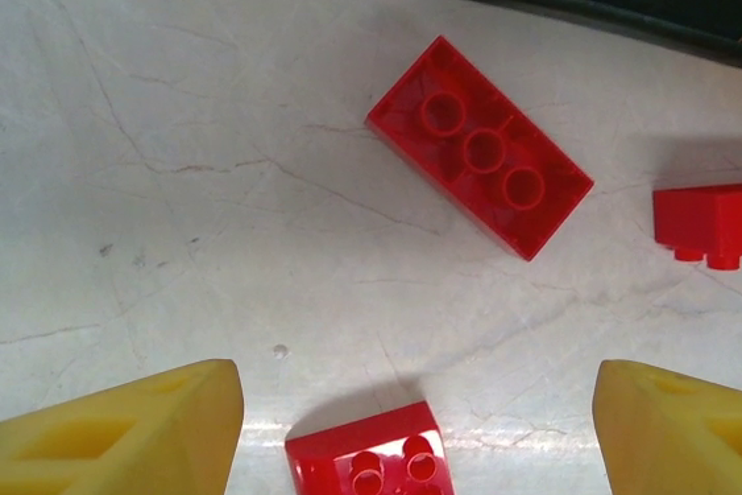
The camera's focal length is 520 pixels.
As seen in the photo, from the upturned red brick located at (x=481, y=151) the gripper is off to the left.
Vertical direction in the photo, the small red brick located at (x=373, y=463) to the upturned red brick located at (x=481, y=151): up.
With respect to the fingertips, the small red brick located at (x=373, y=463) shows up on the left side of the frame.
